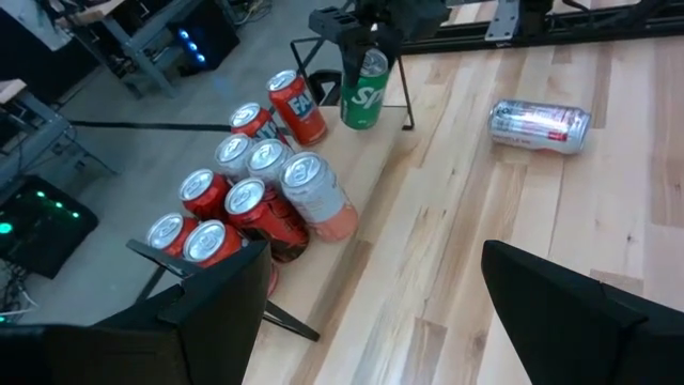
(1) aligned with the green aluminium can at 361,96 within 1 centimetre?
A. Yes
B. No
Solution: B.
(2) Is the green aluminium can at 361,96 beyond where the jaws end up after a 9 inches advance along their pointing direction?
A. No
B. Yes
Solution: B.
